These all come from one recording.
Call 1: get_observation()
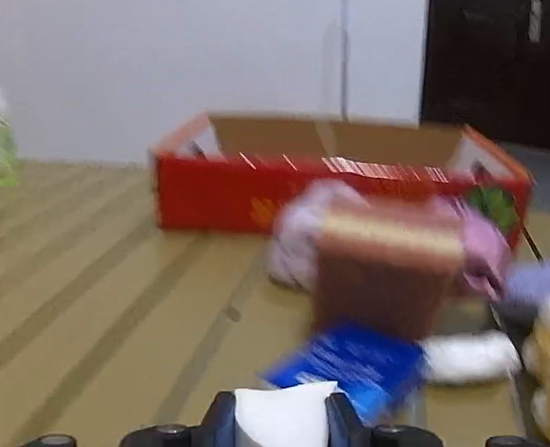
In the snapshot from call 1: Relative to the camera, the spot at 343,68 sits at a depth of 161.5 centimetres.
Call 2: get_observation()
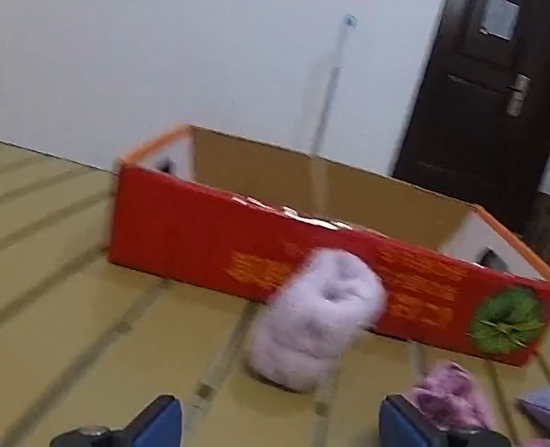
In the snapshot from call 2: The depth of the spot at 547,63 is 334.2 centimetres.
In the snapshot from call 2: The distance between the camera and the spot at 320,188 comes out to 56.0 centimetres.
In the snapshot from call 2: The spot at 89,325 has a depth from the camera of 27.8 centimetres.
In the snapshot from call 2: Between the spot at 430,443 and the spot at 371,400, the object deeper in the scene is the spot at 371,400.
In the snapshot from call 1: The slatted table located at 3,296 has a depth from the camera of 34.5 centimetres.
